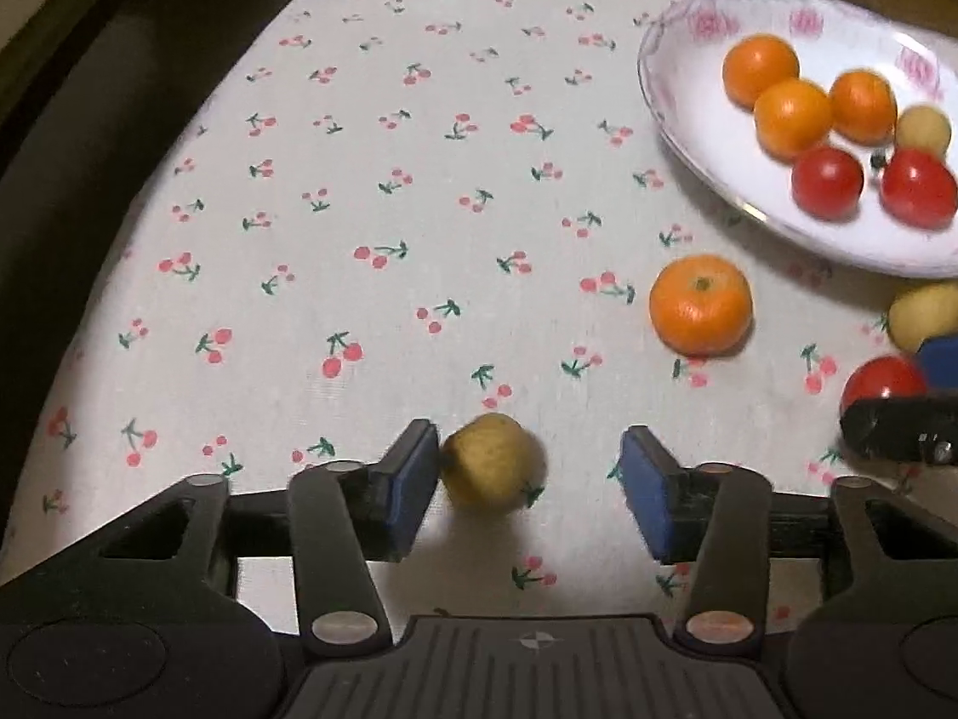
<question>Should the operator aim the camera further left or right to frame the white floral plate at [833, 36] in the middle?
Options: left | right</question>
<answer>right</answer>
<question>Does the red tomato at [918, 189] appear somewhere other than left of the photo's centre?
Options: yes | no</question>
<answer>yes</answer>
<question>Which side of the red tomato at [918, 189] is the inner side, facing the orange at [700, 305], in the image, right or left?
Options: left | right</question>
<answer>left</answer>
